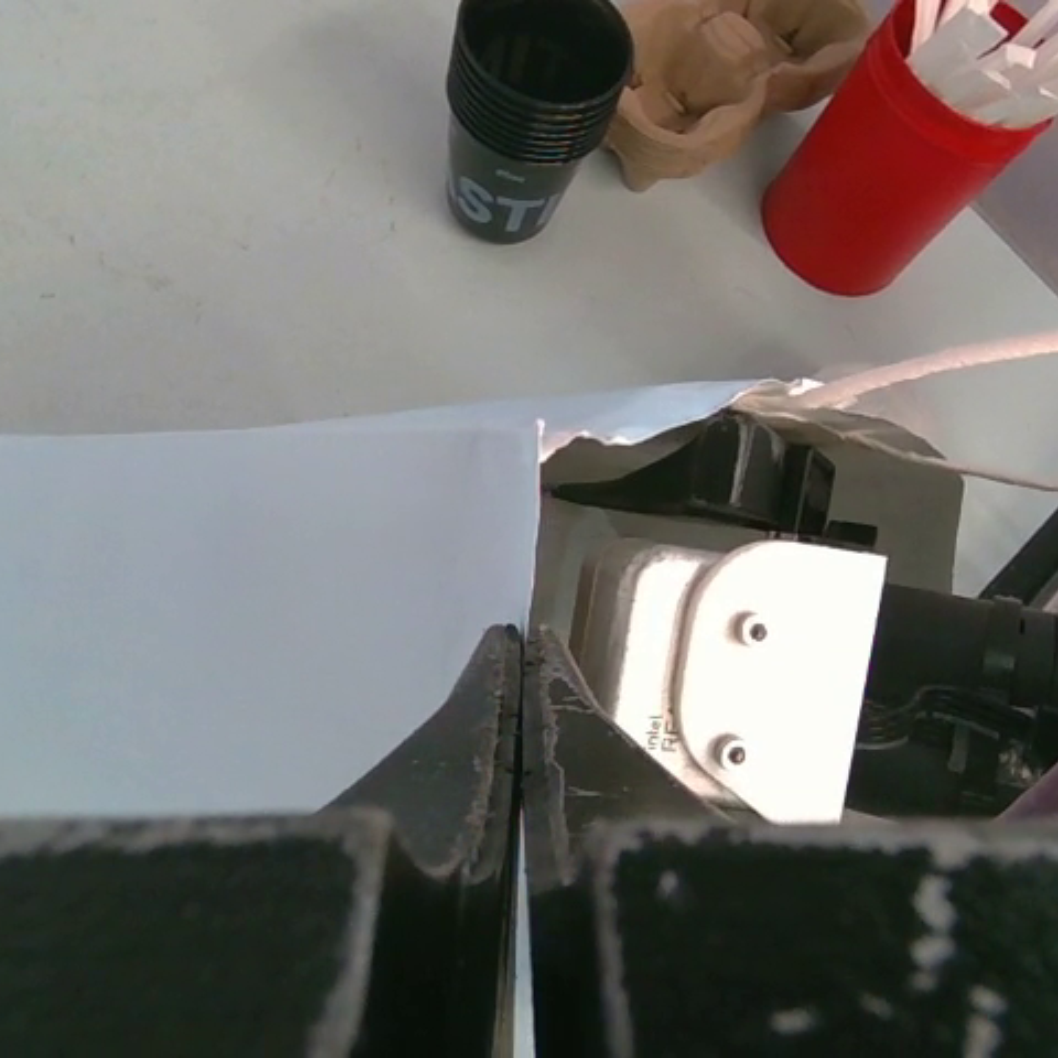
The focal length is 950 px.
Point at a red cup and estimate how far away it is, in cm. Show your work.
Pixel: (895, 159)
Edge pixels: (824, 112), (948, 221)
Size in pixels = sqrt((948 - 824)^2 + (221 - 112)^2) = 165 px
True size: about 9.7 cm
Depth = focal length * true size / size in pixels = 950 * 9.7 / 165 = 55.8 cm
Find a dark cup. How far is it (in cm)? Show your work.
Pixel: (519, 170)
Edge pixels: (452, 122), (609, 122)
Size in pixels = 609 - 452 = 157 px
True size: about 7.9 cm
Depth = focal length * true size / size in pixels = 950 * 7.9 / 157 = 47.8 cm
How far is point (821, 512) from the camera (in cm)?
24.5
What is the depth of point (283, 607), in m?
0.190
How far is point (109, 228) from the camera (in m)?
0.521
